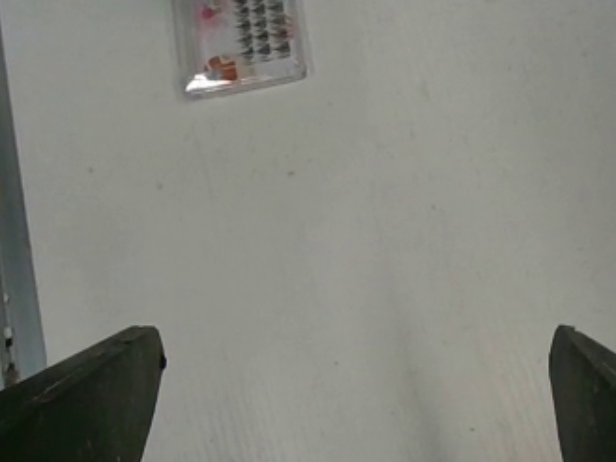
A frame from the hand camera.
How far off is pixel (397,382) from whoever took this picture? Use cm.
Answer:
Approximately 32.6 cm.
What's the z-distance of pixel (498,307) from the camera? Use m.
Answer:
Approximately 0.328 m.
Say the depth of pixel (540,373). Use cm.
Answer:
Approximately 31.7 cm.
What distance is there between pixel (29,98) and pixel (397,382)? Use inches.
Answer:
Approximately 9.6 in.
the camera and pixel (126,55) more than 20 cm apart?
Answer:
Yes.
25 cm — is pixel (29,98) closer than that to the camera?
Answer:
No.
